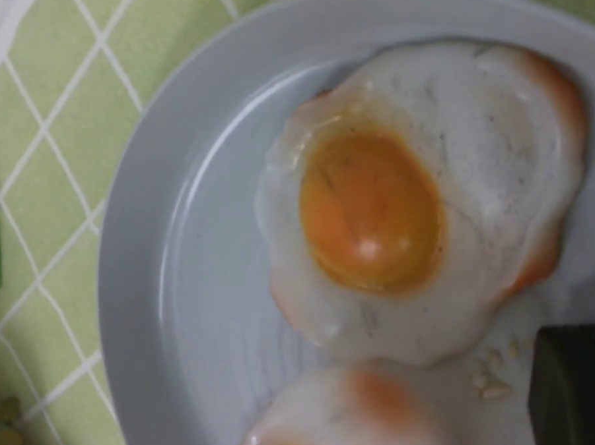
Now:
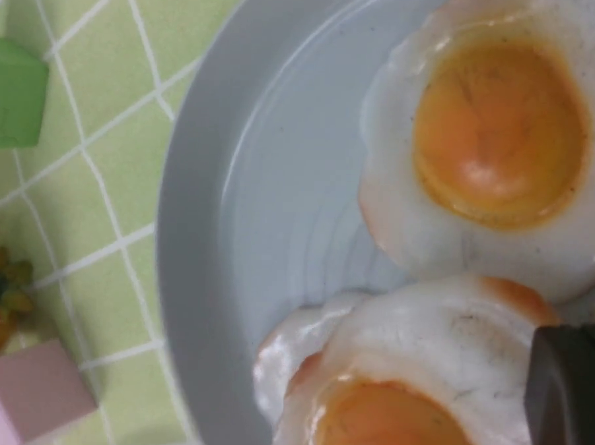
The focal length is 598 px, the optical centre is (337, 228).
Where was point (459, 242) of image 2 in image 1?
[361, 313]
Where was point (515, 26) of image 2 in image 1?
[355, 117]
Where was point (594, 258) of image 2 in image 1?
[473, 307]
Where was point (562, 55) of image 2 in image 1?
[398, 135]
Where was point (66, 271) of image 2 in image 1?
[47, 400]
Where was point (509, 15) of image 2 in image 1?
[348, 109]
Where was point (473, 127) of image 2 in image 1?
[341, 210]
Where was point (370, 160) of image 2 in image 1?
[272, 252]
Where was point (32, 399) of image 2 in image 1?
out of view
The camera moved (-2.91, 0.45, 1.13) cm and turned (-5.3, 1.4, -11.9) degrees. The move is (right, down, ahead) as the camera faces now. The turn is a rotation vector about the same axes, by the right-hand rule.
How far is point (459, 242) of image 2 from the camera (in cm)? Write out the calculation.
Same point in image 1: (361, 313)
Lens distortion: small
With the camera's turn undone = (361, 313) rotated by (5.3, -1.4, 11.9) degrees = (334, 259)
Disparity in x = 334 − 459 = -125 px
Pixels from centre = 334 − 337 = -3 px
Depth = (focal length × move right − pixels from centre × move ahead) / disparity = (598 × (-2.91) − (-3) × 1.13) / (-125) = (-1740.18 − (-3.39)) / (-125) = -1736.79 / (-125) = 13.9 cm
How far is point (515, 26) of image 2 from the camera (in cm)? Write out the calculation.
Same point in image 1: (355, 117)
Lens distortion: small
With the camera's turn undone = (355, 117) rotated by (5.3, -1.4, 11.9) degrees = (369, 64)
Disparity in x = 369 − 515 = -146 px
Pixels from centre = 369 − 337 = 32 px
Depth = (focal length × move right − pixels from centre × move ahead) / disparity = (598 × (-2.91) − 32 × 1.13) / (-146) = (-1740.18 − 36.16) / (-146) = -1776.34 / (-146) = 12.2 cm
